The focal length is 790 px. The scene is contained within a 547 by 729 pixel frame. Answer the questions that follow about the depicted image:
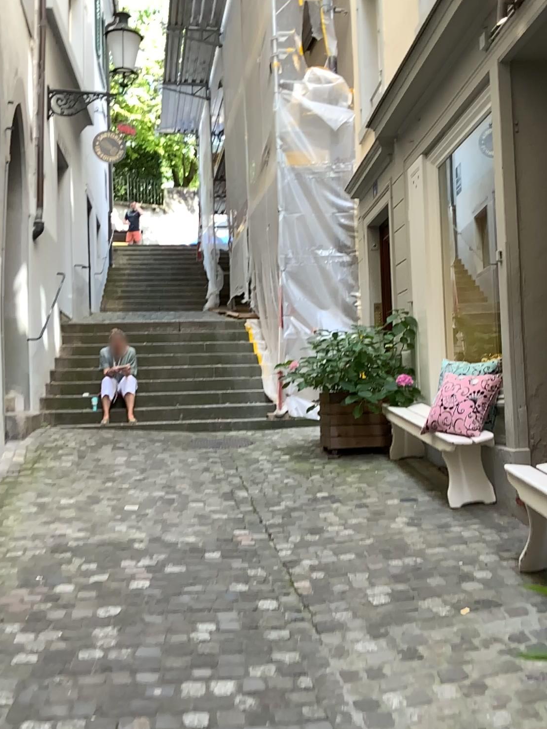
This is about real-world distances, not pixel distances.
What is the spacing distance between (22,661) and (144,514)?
81.7 inches

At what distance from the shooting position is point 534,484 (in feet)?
11.1

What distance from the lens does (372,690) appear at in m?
2.60

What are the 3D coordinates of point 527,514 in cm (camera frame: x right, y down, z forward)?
(122, 72, 376)

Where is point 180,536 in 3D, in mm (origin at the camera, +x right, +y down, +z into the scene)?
(-519, 966, 4421)

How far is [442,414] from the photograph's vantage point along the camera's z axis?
476cm

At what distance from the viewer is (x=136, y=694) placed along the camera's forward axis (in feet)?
8.43

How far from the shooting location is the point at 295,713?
2.47 metres

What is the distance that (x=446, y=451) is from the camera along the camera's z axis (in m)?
4.78

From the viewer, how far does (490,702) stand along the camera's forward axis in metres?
2.47

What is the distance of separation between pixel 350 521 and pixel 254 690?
205 centimetres

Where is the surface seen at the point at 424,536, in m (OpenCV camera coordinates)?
(0.81, 0.93, 4.22)

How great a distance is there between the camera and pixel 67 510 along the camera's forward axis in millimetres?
4984

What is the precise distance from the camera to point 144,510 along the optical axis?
4975 mm
